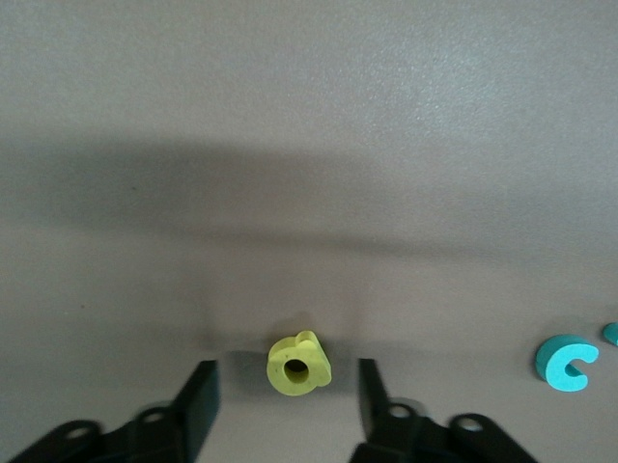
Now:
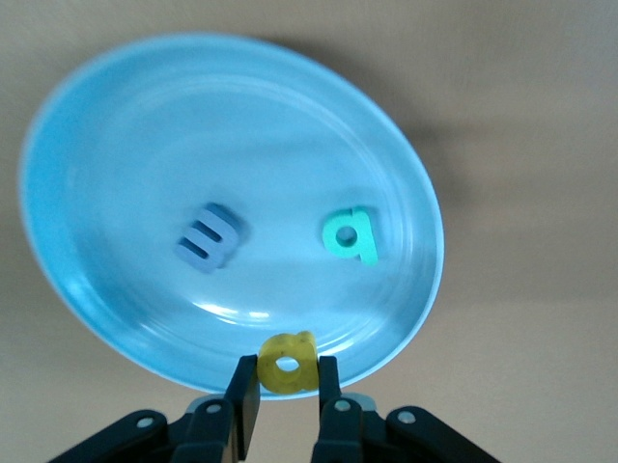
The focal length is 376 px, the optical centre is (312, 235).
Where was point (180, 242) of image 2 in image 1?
out of view
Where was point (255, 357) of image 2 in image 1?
on the gripper
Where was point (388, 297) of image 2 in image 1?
out of view
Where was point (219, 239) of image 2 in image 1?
out of view
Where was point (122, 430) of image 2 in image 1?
on the gripper
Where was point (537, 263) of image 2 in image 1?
out of view
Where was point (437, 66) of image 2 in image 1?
out of view
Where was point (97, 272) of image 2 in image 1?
out of view
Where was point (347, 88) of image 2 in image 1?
out of view
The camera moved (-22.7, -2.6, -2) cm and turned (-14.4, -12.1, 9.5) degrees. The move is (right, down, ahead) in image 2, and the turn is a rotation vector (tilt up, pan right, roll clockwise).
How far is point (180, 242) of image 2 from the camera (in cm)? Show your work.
Match in image 1: out of view, so can't triangulate
Estimated depth: about 19.3 cm
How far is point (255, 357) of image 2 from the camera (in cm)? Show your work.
Match in image 1: it moves with the camera, so can't triangulate
Estimated depth: about 16.0 cm
